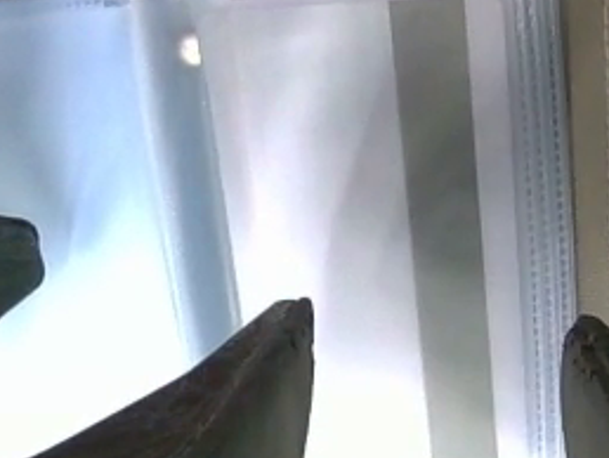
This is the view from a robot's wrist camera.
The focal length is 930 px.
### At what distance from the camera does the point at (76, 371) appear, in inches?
around 7.5 in

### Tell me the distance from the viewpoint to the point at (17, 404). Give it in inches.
around 7.8 in

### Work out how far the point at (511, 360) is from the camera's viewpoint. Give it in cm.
around 16.4 cm

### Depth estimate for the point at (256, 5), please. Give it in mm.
around 162 mm

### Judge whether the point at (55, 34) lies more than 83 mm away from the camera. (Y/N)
Y

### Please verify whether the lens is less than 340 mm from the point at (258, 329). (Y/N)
Y

